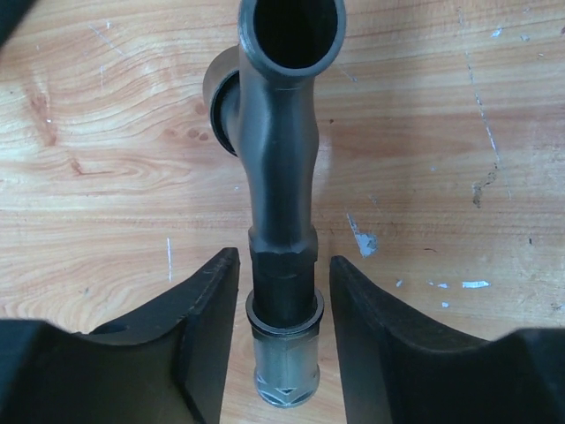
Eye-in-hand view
From where the picture was taken, the spot at pixel column 264, row 154 is about 3.4 inches away.
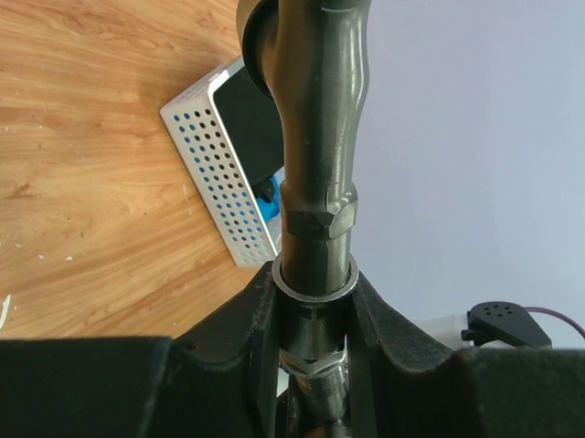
From where the picture was taken, the spot at pixel column 62, row 151 is about 14.9 inches away.
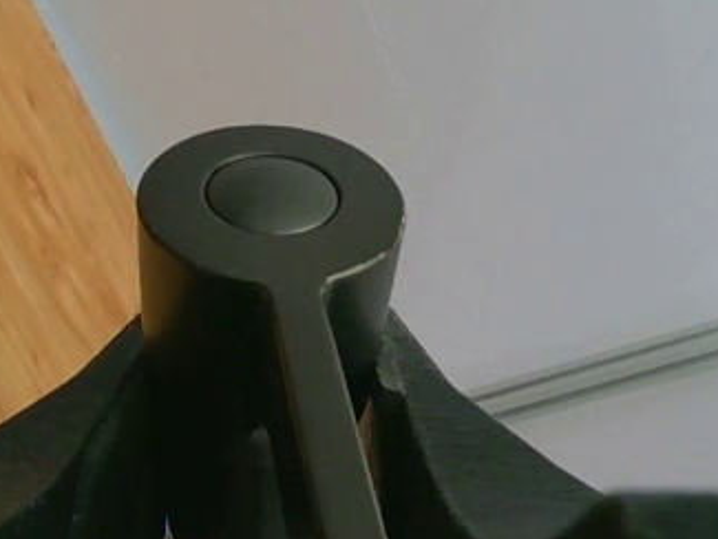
From where the picture was taken, the spot at pixel column 575, row 250 is about 34.1 inches away.
